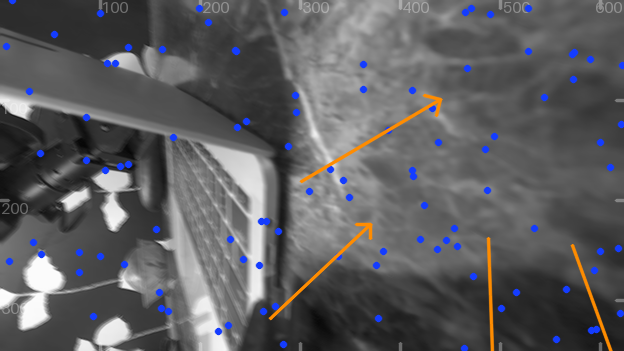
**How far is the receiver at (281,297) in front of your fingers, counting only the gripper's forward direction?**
13 mm

